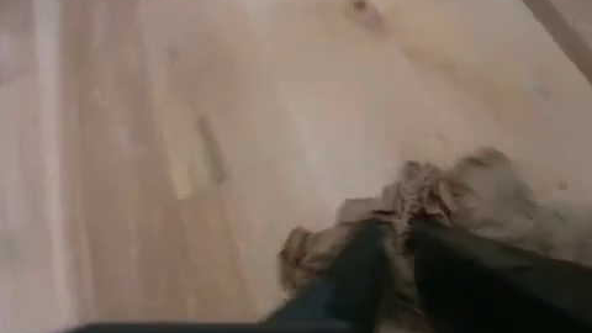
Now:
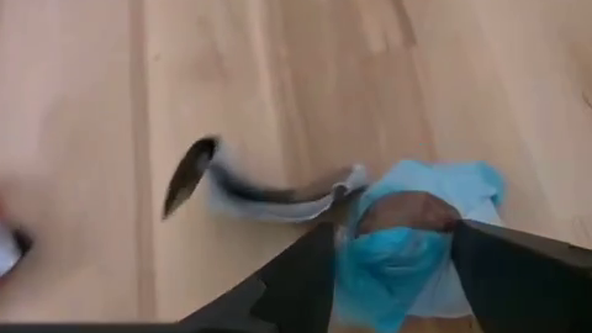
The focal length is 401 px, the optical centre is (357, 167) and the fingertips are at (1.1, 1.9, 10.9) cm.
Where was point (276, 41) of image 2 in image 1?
[74, 205]
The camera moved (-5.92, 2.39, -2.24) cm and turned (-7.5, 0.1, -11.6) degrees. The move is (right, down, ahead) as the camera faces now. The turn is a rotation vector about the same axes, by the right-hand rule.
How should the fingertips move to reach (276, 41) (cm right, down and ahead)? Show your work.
Same point in image 1: (74, 205)
Lens distortion: small
Corrected for the turn = (74, 205) rotated by (7.5, -0.1, 11.6) degrees = (75, 95)
Shift in x = 75 − 276 = -201 px
Pixels from centre = 75 − 357 = -282 px
Depth = (focal length × move right − pixels from centre × move ahead) ÷ shift = (401 × (-5.92) − (-282) × (-2.24)) ÷ (-201) = (-2373.92 − 631.68) ÷ (-201) = -3005.6 ÷ (-201) = 15.0 cm
Right of the camera = (x − centre x) × depth ÷ focal length = (276 − 357) × 15.0 ÷ 401 = -3.0 cm
Down from the camera = (y − centre y) × depth ÷ focal length = (41 − 167) × 15.0 ÷ 401 = -4.7 cm
From the fingertips = (right, down, depth) − fingertips = (-3.0, -4.7, 15.0) − (1.1, 1.9, 10.9) = (-4.1, -6.6, 4.1) cm
Between the fingers? no
